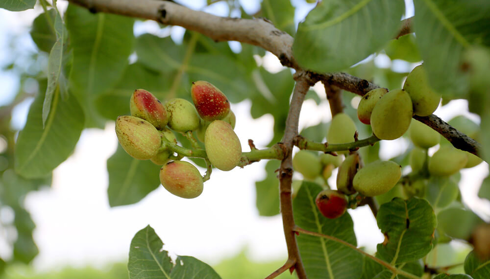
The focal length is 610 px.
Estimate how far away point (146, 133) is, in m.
0.23
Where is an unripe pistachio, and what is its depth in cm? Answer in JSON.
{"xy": [421, 92], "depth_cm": 21.9}
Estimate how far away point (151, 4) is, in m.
0.32
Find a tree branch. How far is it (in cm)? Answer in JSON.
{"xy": [289, 171], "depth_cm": 25.0}
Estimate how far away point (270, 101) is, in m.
0.42
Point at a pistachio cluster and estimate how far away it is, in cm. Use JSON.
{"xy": [184, 122], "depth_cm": 24.6}
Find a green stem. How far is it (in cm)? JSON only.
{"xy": [334, 147], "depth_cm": 24.8}
